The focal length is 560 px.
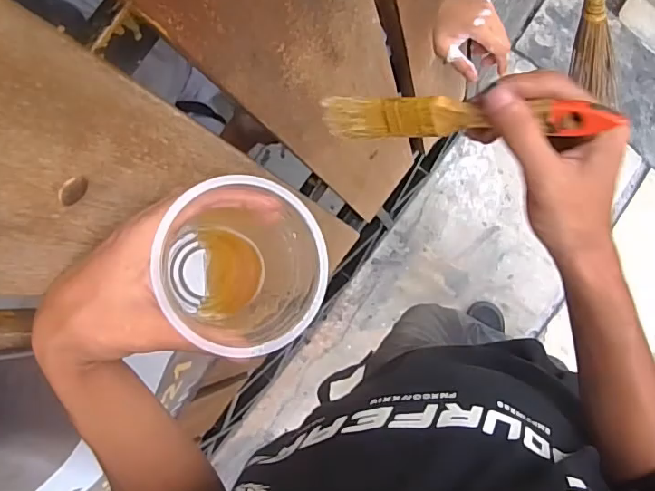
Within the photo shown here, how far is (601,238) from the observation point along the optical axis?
294mm

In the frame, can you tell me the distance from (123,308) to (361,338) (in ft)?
3.869

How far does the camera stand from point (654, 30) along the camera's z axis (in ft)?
4.569

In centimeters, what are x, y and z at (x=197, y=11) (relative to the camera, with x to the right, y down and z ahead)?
(-6.5, -12.0, 26.2)

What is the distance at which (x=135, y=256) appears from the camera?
285mm

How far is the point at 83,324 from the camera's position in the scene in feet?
0.905

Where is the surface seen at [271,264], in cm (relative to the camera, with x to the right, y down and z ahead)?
(-3.3, 1.1, 33.3)

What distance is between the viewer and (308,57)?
15.78 inches

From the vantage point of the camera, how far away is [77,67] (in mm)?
215

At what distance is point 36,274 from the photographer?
284mm

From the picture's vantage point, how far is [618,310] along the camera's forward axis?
30.5cm

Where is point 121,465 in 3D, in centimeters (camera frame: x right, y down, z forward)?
(-13.5, 14.6, 33.0)

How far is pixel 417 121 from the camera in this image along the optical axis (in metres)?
0.320
